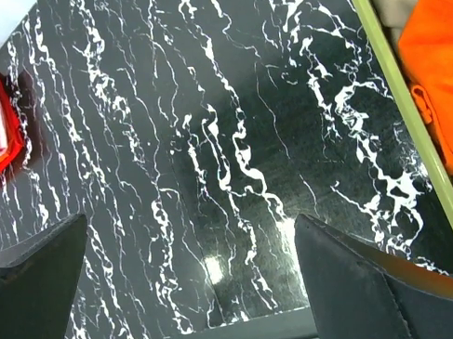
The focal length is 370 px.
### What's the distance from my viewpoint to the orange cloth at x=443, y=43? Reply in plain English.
The picture puts the orange cloth at x=443, y=43 at a depth of 22.5 cm.

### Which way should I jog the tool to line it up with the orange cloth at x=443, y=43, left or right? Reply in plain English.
To center on the orange cloth at x=443, y=43, the arm must translate right.

